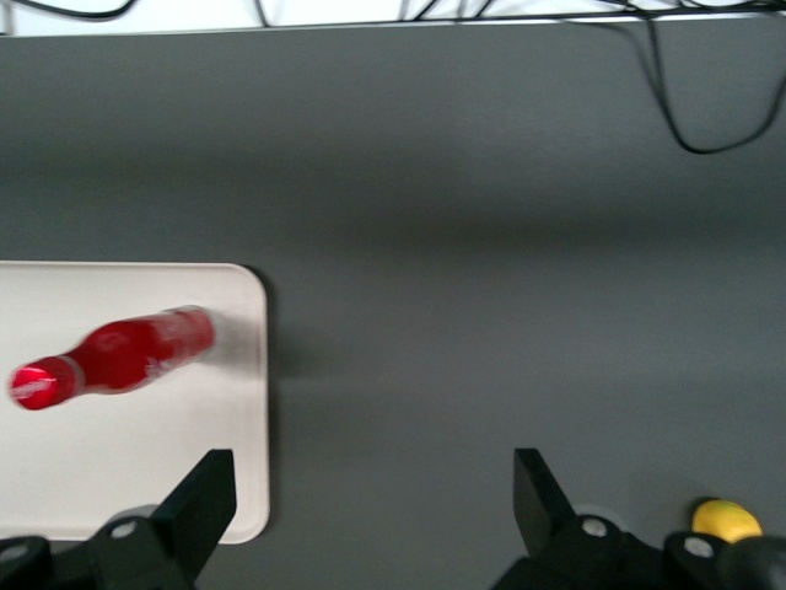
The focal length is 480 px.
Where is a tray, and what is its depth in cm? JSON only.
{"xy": [91, 457], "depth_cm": 44.5}
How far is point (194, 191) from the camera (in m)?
0.424
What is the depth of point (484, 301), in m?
0.429
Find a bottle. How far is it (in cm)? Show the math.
Location: (127, 353)
Endpoints: (96, 329), (127, 391)
Apparent span = sqrt((127 - 96)^2 + (391 - 329)^2) = 69 px
Actual span ≈ 4.6 cm
Distance = focal length * actual span / apparent span = 480 * 4.6 / 69 = 32.0 cm
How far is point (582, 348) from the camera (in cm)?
43.1
